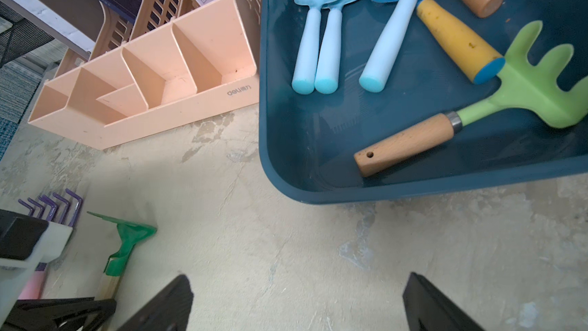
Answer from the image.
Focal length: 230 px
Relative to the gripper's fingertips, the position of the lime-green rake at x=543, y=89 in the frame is higher.
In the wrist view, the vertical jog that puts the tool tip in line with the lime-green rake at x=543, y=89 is 55 millimetres up.
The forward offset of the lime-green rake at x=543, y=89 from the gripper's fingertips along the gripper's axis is 120 millimetres.
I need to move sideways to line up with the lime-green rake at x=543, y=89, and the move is 186 millimetres right.
